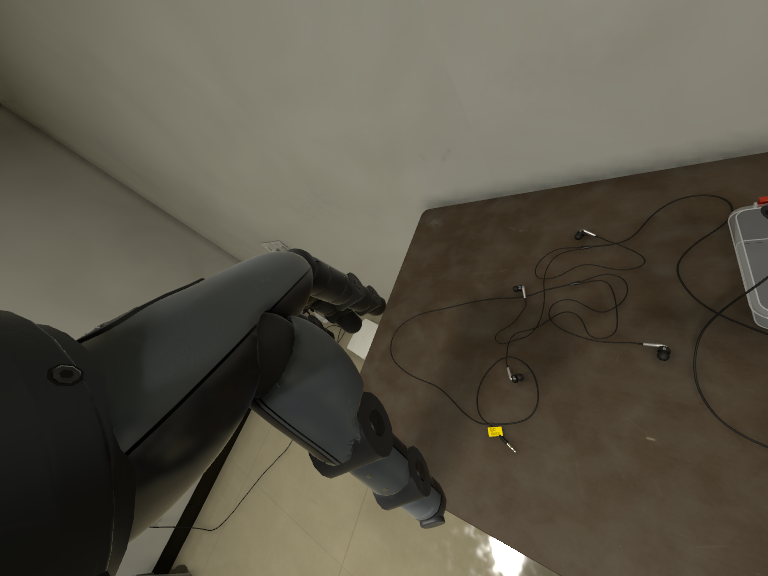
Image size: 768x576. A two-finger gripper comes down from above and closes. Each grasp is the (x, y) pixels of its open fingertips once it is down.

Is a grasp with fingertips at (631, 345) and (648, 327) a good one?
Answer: No

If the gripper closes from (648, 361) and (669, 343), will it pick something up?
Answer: Yes

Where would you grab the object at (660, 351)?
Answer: [[643, 361], [664, 339]]

